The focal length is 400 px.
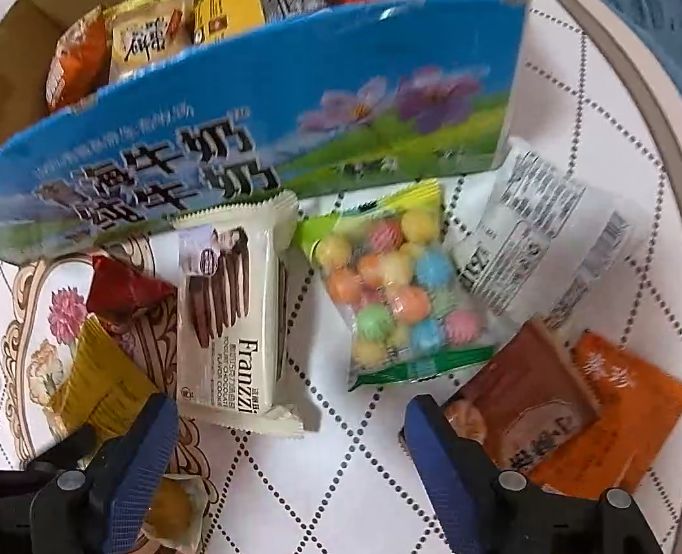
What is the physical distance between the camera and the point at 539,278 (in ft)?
0.536

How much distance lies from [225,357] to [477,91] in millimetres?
158

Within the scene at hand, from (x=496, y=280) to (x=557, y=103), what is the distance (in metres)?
0.110

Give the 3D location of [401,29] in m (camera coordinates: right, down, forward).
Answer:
(0.019, -0.071, 0.098)

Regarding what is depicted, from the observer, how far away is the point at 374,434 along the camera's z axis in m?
0.178

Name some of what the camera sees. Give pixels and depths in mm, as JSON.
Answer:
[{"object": "table", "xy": [358, 535], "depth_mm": 173}, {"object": "red packet", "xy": [122, 287], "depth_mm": 212}, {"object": "white packet", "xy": [537, 238], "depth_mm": 160}, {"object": "cardboard box", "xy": [229, 142], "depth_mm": 144}, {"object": "white Franzzi cookie pack", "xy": [229, 310], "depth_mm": 181}, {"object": "yellow packet", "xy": [99, 384], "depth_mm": 191}]

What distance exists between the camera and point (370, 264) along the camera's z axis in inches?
7.33

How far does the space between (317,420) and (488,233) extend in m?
0.119

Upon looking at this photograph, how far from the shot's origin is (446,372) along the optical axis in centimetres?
17.5

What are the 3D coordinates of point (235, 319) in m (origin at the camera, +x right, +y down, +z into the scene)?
(-0.049, 0.020, 0.180)

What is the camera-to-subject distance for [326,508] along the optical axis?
0.584ft

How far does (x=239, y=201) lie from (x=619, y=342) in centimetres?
20.5

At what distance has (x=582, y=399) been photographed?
15.7 centimetres

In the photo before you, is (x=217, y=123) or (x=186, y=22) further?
(x=186, y=22)

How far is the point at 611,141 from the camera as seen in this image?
0.556 ft

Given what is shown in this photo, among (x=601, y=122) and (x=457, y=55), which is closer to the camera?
(x=457, y=55)

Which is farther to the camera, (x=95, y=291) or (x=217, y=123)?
(x=95, y=291)

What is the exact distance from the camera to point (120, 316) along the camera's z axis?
21.4cm
